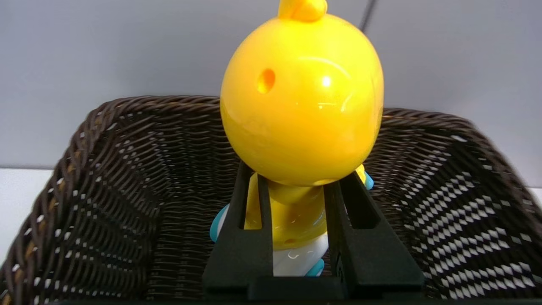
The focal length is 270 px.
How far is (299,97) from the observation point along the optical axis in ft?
0.261

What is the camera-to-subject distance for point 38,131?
239mm

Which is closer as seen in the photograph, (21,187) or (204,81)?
(204,81)

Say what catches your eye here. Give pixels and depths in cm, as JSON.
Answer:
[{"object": "duck toy", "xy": [301, 97], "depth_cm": 7.9}]

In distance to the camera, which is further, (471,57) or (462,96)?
(462,96)

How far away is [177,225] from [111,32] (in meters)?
0.158

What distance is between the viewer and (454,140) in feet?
0.719

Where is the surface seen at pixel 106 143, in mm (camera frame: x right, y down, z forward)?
(-112, -7, 184)

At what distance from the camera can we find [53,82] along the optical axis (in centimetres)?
20.1

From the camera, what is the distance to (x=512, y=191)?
0.597 ft

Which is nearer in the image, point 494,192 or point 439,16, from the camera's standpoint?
point 439,16

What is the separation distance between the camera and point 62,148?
0.259 metres

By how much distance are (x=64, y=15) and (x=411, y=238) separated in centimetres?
31.7

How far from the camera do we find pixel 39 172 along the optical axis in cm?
28.1

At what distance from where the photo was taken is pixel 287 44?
8.3 cm

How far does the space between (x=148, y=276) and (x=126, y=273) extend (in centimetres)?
2.4

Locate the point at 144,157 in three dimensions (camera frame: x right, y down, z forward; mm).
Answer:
(-101, 2, 218)

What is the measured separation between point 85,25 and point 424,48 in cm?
22.4
